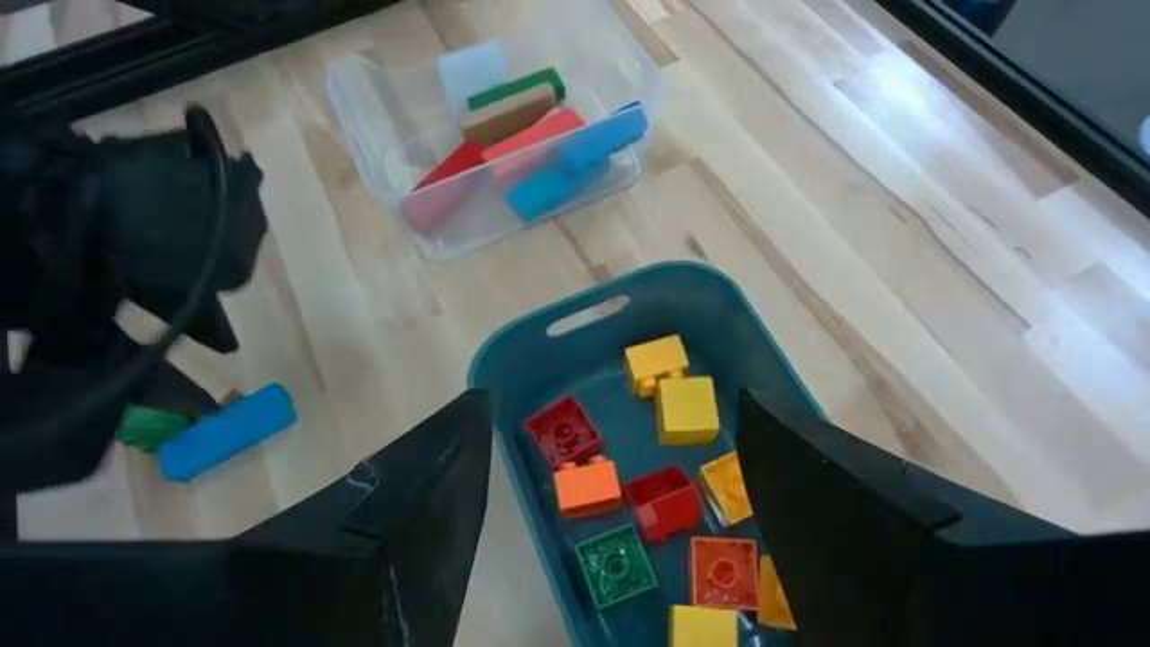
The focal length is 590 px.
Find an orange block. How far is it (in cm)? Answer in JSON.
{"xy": [588, 493], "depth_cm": 29.8}
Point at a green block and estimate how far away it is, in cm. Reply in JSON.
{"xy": [613, 554], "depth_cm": 29.7}
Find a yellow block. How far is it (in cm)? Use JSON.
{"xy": [685, 396], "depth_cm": 32.0}
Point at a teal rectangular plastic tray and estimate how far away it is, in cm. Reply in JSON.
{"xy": [536, 365], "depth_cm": 32.1}
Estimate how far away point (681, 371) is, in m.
0.33
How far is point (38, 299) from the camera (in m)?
0.22
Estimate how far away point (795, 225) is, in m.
0.41
